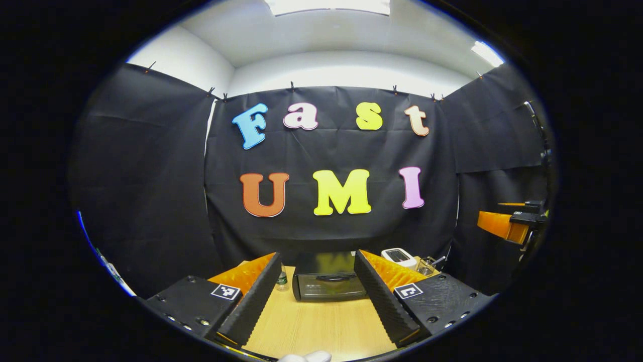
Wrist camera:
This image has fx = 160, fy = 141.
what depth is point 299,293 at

44.5 cm

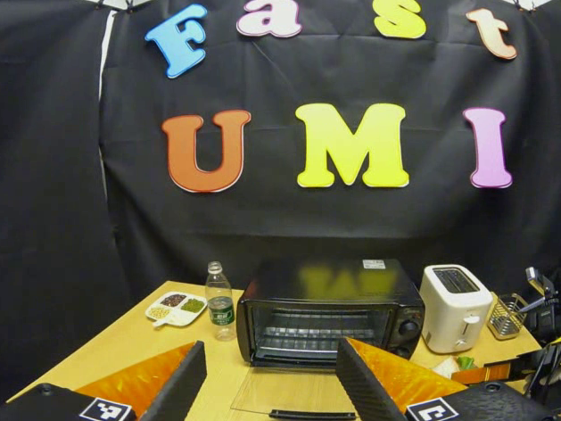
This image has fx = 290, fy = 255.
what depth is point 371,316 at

57.9 cm

